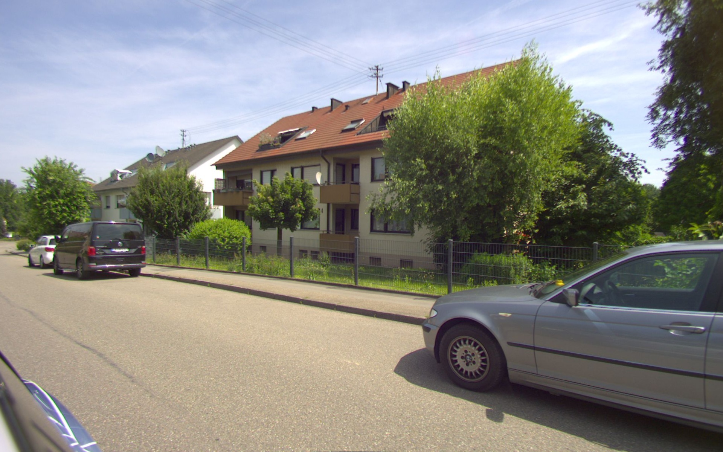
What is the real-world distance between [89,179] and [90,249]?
3439 centimetres

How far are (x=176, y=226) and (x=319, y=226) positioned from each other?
867 centimetres

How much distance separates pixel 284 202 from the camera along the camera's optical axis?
648 inches

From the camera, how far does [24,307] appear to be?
25.1 feet

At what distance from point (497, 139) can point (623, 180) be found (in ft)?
11.9

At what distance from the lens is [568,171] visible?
11.1 m

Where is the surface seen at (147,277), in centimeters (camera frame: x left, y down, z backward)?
(753, 183, -1355)

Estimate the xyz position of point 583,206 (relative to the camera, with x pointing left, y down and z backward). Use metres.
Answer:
(-6.56, -0.52, -10.84)

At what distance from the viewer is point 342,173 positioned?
2280 centimetres

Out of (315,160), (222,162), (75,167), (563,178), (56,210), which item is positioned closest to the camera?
(563,178)

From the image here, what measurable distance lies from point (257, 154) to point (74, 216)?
23668 millimetres

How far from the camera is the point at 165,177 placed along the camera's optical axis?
2348cm

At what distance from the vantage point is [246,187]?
96.2 ft

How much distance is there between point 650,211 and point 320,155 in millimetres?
15395

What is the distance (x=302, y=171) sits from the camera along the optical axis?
23639mm

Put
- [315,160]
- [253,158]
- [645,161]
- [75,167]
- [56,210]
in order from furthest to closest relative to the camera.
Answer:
[75,167] → [56,210] → [253,158] → [315,160] → [645,161]

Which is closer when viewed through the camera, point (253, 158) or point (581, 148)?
point (581, 148)

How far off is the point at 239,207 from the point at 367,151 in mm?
13251

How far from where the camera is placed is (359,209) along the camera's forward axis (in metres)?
20.6

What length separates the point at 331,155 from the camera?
21.9m

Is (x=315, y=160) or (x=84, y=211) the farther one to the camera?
(x=84, y=211)

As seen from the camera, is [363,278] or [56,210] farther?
[56,210]

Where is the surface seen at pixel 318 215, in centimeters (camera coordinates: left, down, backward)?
(178, -42, -1785)
